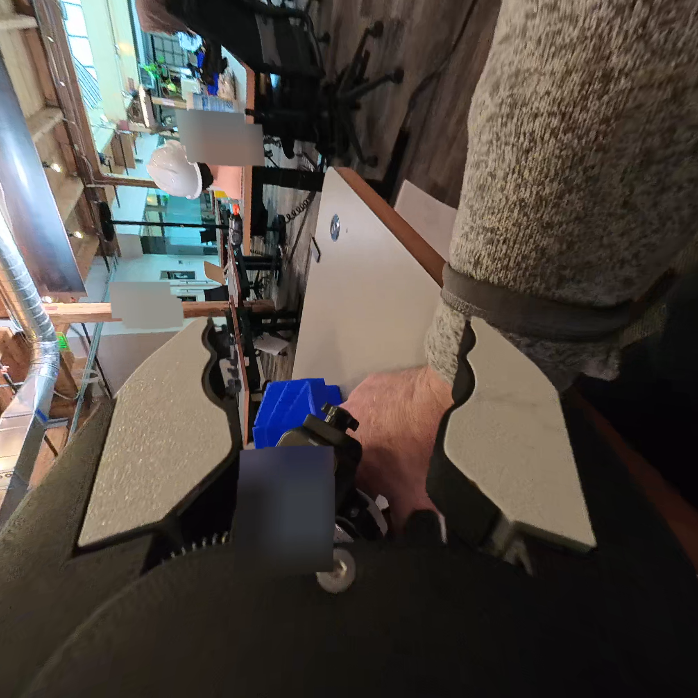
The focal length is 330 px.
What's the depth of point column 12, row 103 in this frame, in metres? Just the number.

2.8

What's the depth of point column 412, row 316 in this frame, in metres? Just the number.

0.3

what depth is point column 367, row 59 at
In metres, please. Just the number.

1.9

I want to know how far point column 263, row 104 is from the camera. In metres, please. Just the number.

1.3

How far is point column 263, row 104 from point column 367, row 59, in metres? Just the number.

1.0

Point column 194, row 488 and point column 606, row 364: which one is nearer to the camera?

point column 194, row 488

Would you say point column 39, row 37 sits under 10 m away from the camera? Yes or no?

yes

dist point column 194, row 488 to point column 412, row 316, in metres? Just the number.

0.3

